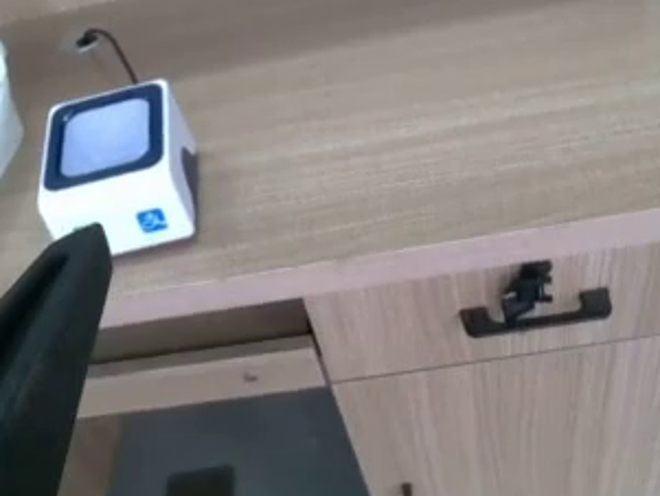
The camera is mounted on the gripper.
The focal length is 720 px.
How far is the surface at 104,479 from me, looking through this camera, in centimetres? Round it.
~123 centimetres
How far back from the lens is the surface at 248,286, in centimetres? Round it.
~49 centimetres
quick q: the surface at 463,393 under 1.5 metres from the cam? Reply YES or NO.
YES
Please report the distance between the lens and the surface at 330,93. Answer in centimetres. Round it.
~62 centimetres
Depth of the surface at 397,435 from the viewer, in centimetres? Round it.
~69 centimetres
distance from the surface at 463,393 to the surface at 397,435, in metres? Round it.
~0.08 metres
